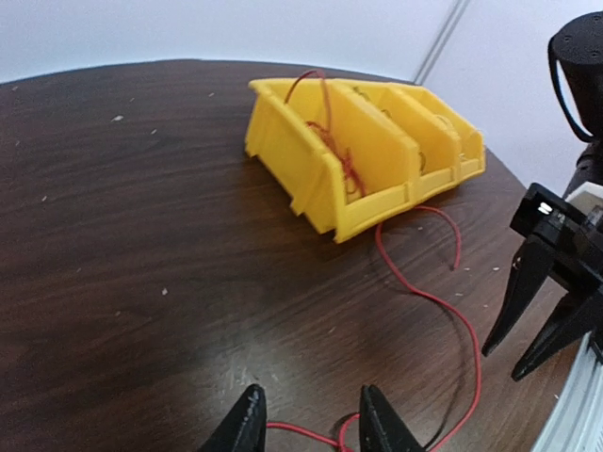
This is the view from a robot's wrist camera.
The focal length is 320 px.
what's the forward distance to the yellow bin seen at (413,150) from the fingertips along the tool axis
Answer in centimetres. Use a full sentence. Along where the gripper points, the separation between its tips and the yellow bin seen at (413,150) is 26.0 cm.
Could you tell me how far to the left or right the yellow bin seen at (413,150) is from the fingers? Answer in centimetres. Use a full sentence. Lining my fingers up with the yellow bin seen at (413,150) takes a sideways move of 10.5 cm to the right.
